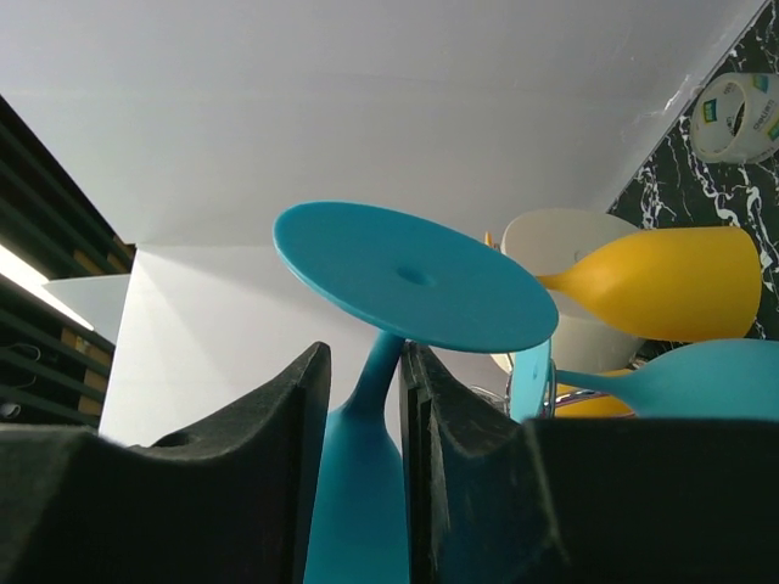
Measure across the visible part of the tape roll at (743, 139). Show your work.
Actual size ≈ 9.2 cm
Opposite edges: (734, 73), (734, 162)
Size in the image = 162 - 73 = 89 px
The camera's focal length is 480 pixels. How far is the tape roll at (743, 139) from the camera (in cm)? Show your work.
Distance = focal length * actual size / size in the image = 480 * 9.2 / 89 = 49.6 cm
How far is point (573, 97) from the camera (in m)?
0.68
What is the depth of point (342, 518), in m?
0.14
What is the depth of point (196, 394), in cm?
89.1
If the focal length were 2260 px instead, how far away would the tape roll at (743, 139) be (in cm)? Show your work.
Distance = focal length * actual size / size in the image = 2260 * 9.2 / 89 = 233.6 cm
